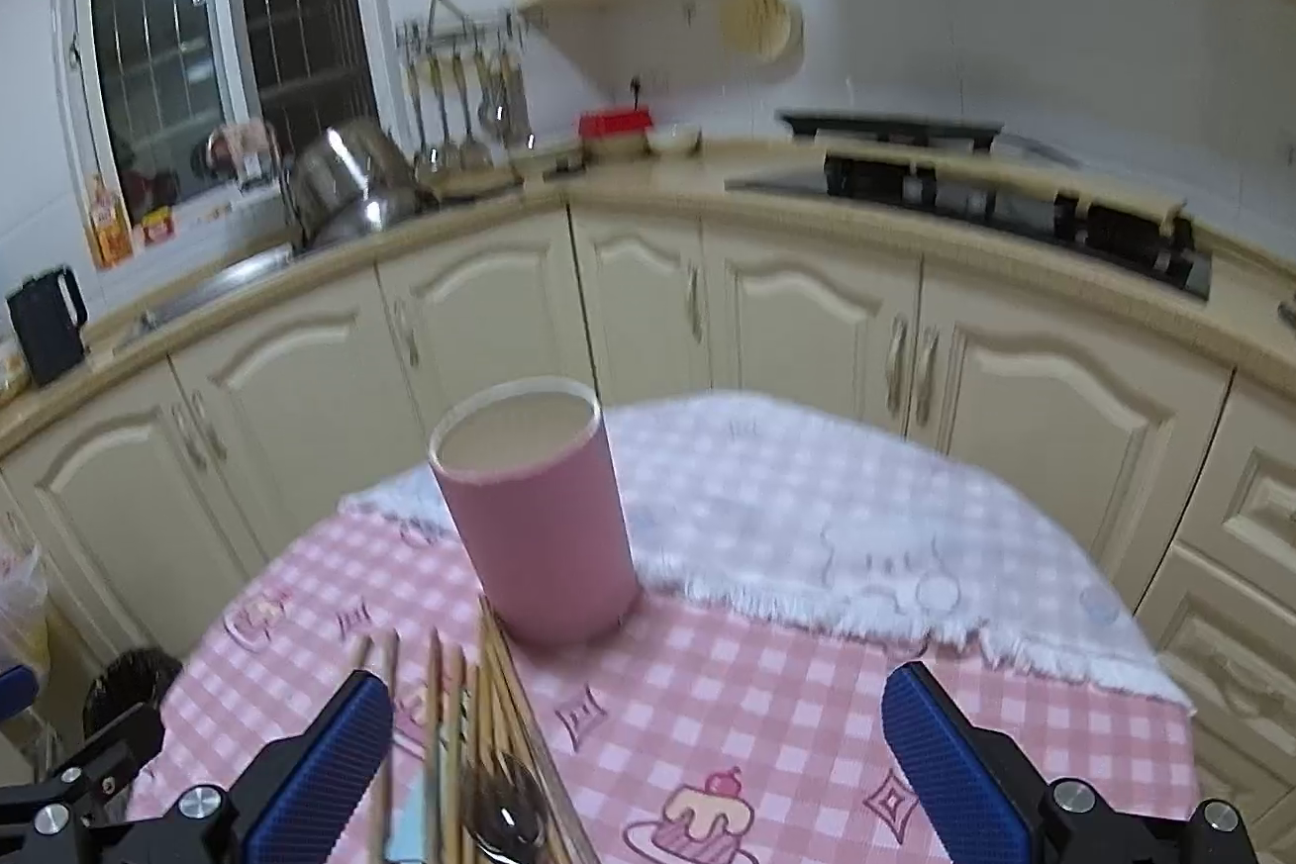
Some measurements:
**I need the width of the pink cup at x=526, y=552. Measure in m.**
approx. 0.075m

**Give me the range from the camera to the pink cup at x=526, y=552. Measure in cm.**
approx. 26.7cm

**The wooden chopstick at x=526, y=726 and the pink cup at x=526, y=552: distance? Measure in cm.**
approx. 7.8cm

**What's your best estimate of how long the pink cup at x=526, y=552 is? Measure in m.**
approx. 0.134m

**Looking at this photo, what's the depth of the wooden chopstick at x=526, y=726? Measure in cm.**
approx. 25.5cm

